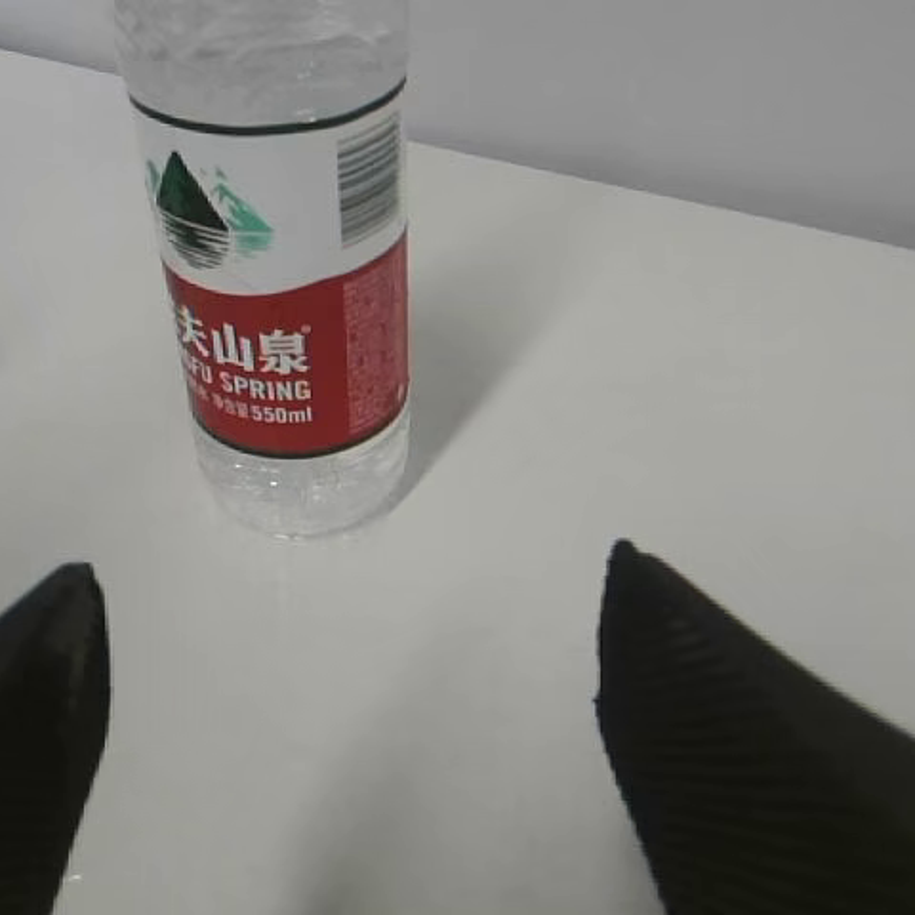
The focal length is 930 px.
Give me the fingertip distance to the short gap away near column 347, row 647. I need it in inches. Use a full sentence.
The gap from the gripper tips to the short gap away near column 347, row 647 is around 5.1 in.
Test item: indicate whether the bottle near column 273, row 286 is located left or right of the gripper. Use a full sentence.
With the gripper as reference, the bottle near column 273, row 286 sits to the left.
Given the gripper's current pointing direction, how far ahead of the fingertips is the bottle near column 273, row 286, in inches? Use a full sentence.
The gripper's remaining advance to be level with the bottle near column 273, row 286 is 4.6 in.
